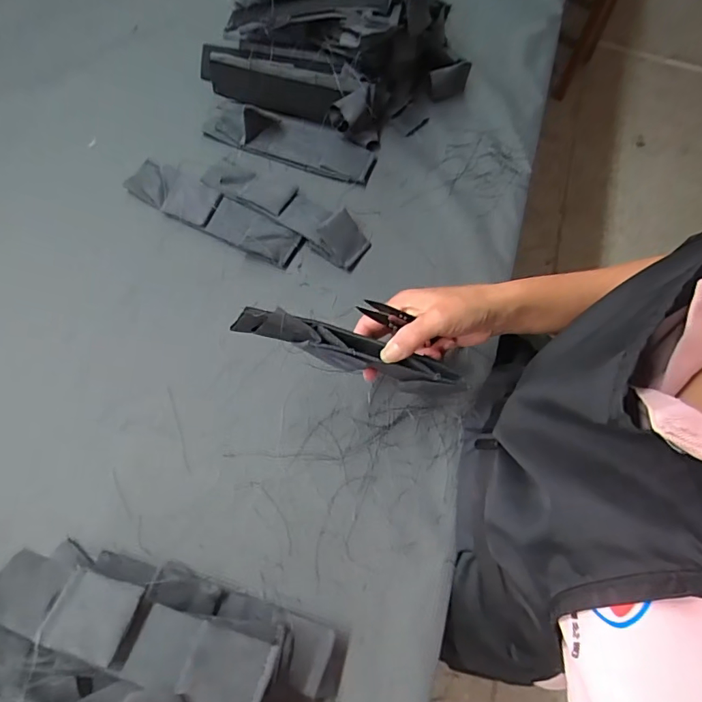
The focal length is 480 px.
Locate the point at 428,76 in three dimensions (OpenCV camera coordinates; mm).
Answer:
(91, -324, 568)

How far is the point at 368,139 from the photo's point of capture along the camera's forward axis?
0.558 m

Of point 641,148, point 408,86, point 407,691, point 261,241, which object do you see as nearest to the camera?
point 407,691

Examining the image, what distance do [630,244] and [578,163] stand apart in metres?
0.336

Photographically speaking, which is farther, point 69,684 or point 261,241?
point 261,241

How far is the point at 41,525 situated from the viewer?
1.327 feet

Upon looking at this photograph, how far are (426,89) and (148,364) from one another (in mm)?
452

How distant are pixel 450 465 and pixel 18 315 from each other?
1.426 ft

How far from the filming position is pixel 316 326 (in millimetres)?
351

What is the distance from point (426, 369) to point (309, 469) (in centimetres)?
14.4

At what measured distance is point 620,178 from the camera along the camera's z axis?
1611mm

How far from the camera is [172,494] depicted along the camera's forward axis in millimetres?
420

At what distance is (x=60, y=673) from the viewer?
1.046ft

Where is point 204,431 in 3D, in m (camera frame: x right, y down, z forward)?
(-0.135, 0.075, 0.445)

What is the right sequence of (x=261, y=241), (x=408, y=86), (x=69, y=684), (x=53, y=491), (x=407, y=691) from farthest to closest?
(x=408, y=86), (x=261, y=241), (x=53, y=491), (x=407, y=691), (x=69, y=684)

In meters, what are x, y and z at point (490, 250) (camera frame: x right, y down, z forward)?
(0.156, -0.113, 0.538)

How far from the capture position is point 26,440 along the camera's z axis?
0.427 metres

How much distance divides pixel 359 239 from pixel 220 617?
0.371 m

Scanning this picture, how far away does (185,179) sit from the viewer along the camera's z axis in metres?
0.533

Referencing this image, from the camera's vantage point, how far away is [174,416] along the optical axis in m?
0.446

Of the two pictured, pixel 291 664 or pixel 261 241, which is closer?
pixel 291 664

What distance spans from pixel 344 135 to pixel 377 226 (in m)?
0.122
